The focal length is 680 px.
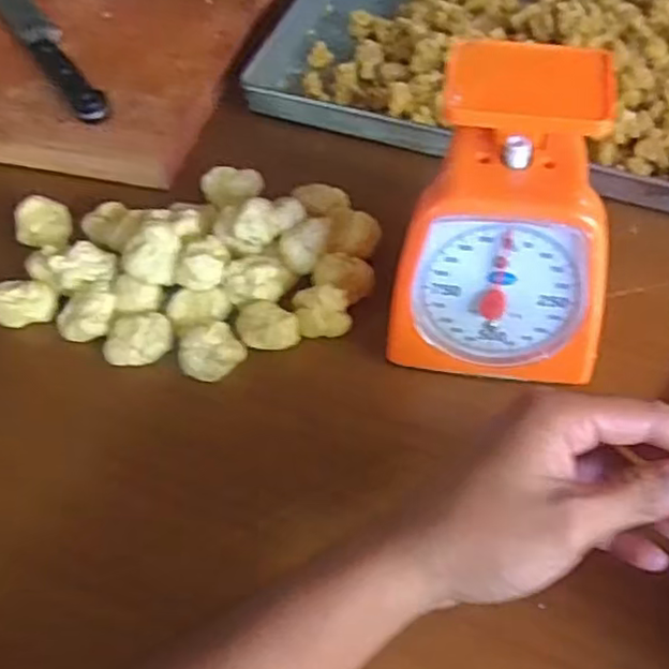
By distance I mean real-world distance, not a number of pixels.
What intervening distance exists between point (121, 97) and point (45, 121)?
0.209 feet

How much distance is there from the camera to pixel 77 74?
1.938 feet

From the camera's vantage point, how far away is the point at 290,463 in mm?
408

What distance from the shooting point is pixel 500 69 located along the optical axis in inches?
13.22

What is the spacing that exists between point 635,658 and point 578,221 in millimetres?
220

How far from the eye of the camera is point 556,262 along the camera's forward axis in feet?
1.195

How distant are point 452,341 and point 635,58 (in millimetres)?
277

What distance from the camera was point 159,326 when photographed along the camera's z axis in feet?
1.458

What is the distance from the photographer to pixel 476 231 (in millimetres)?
364

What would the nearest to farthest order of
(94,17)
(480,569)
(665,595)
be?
1. (480,569)
2. (665,595)
3. (94,17)

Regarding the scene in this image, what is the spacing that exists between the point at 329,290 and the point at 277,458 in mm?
110

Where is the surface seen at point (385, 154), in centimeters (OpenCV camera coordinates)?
(4.1, -13.3, 55.6)

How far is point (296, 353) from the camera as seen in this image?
17.56 inches

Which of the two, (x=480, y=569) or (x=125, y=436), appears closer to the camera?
(x=480, y=569)

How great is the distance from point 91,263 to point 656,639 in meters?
0.404

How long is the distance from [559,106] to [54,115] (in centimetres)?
41.8

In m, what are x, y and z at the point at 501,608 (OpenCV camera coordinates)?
(0.087, 0.143, 0.330)

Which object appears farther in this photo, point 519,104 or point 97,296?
point 97,296

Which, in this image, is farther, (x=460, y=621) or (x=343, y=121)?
(x=343, y=121)

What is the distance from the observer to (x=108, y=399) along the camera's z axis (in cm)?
45.2

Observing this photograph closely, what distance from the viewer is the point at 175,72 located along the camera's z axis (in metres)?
0.603

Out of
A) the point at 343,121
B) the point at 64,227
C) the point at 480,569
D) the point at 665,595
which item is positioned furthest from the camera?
the point at 343,121

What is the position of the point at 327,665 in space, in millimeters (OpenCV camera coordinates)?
(-3, 134, 258)
